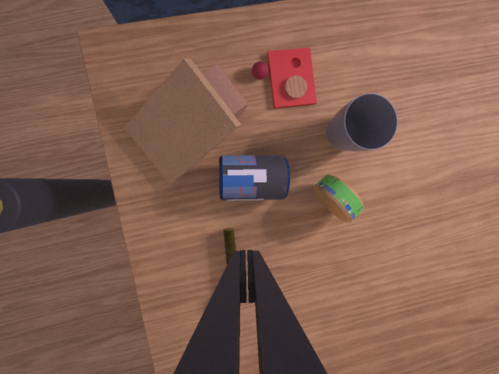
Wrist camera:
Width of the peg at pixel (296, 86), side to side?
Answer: Roughly 3.9 cm
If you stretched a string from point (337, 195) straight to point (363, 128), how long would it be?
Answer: Roughly 15.0 cm
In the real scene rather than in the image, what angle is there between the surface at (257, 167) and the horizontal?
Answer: Roughly 26 degrees
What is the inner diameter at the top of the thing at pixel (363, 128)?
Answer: Roughly 8.1 cm
